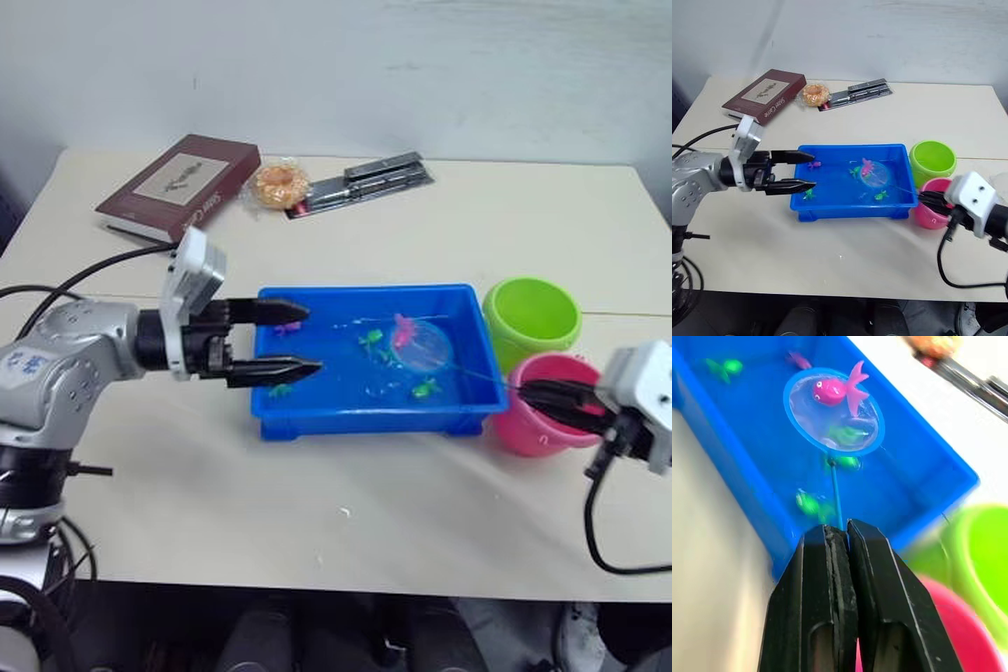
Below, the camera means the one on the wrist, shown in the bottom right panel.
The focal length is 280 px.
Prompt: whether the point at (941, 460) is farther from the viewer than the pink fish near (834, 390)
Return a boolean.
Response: True

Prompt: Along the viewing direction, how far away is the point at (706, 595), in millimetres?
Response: I'd say 191 millimetres.

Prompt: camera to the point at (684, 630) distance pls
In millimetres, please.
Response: 176 millimetres.

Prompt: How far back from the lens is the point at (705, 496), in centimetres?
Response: It's about 22.7 centimetres away.

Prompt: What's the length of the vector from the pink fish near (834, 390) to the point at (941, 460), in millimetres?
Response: roughly 138 millimetres

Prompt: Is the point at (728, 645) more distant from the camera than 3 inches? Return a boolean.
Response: True

